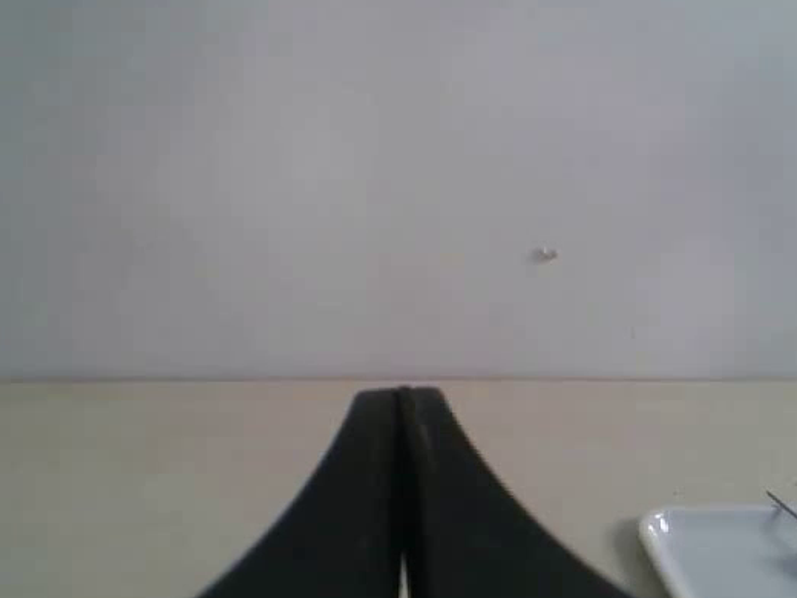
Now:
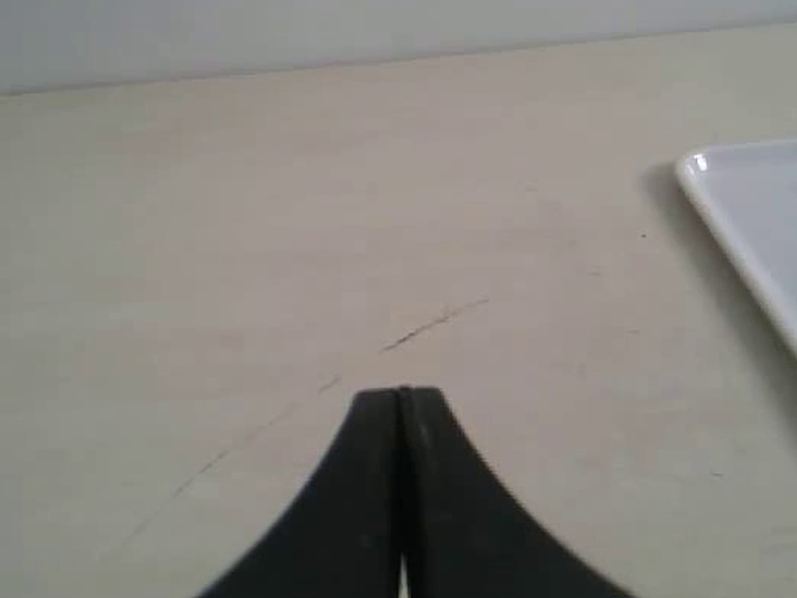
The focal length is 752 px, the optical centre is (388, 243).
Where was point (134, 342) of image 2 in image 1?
out of view
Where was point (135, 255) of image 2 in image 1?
[104, 571]
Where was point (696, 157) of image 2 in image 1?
[658, 516]
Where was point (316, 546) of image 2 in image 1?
on the gripper
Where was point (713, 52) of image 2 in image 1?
[671, 406]
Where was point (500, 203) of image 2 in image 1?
hidden
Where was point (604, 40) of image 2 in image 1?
[572, 382]
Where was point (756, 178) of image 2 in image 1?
[715, 545]
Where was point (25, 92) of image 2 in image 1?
[25, 380]
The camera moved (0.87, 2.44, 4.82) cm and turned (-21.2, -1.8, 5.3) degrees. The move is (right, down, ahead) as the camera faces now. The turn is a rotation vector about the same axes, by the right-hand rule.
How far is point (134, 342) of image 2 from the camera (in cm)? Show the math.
Match in image 1: out of view, so can't triangulate
Depth by eye ≈ 39.9 cm
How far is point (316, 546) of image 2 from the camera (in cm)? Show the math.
Match in image 1: it moves with the camera, so can't triangulate
Depth by eye ≈ 7.4 cm
